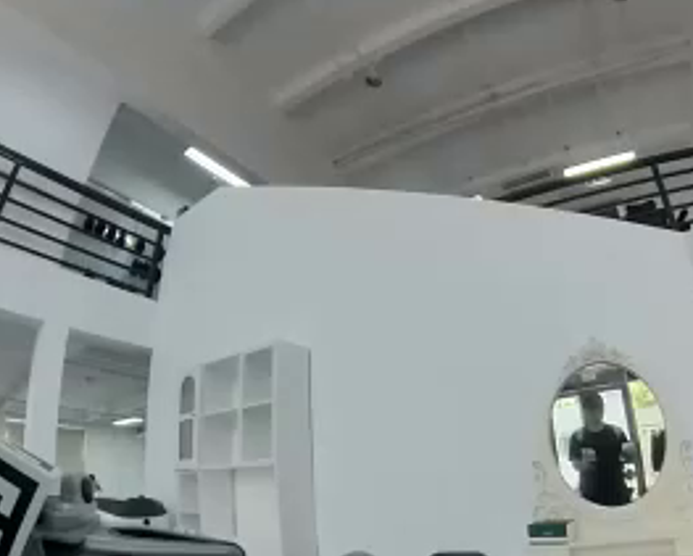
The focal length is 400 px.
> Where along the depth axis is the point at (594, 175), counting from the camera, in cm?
It's roughly 328.8cm from the lens.
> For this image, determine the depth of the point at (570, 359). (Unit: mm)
Around 1346mm.
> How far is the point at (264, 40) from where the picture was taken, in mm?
Roughly 5229mm from the viewpoint.
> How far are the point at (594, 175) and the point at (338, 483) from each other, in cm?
Looks like 341.4cm.
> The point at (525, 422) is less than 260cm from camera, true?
yes
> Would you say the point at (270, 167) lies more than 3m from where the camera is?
yes
